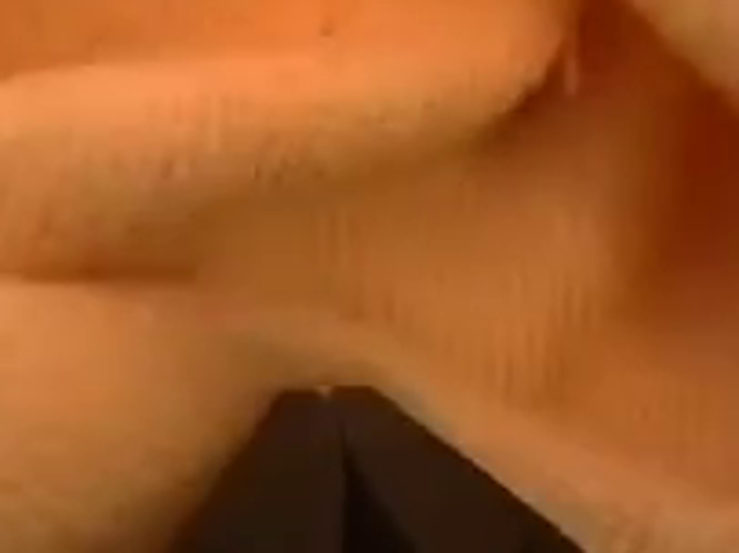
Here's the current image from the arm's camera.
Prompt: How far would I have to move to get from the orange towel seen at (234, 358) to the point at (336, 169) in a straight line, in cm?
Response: It's about 1.9 centimeters.

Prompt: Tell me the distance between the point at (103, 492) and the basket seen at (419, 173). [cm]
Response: I can't spot any basket.

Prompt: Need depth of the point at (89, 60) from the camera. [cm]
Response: Somewhere near 10.6 centimeters.

